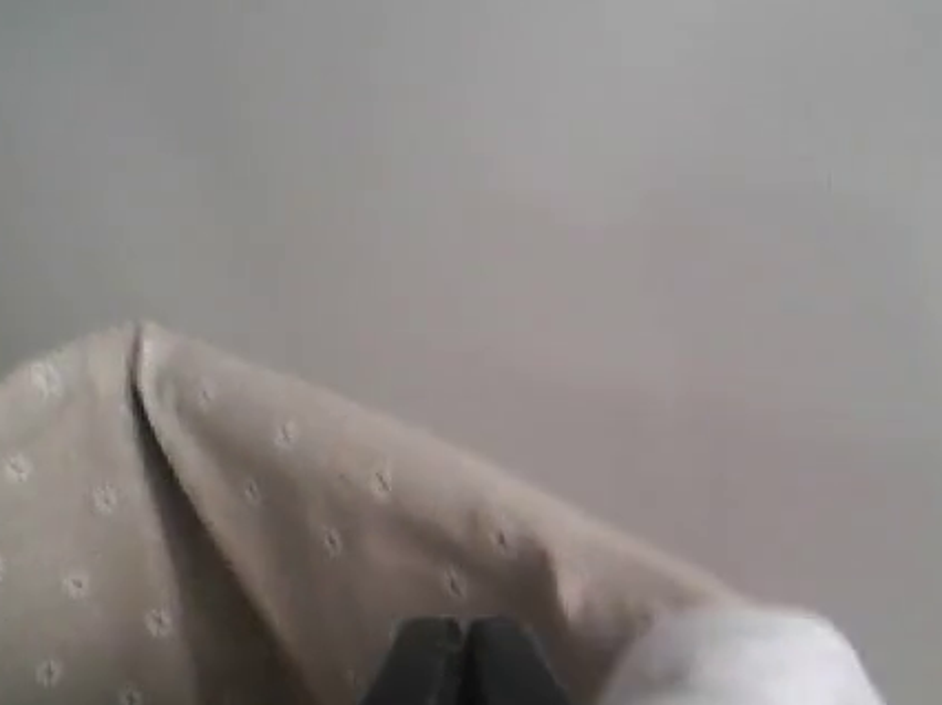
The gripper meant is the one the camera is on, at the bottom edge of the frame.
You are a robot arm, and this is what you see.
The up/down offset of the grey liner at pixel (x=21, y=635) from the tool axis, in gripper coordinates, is 14 cm down.
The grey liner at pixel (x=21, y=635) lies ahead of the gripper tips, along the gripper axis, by 24 cm.
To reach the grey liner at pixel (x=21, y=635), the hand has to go left.
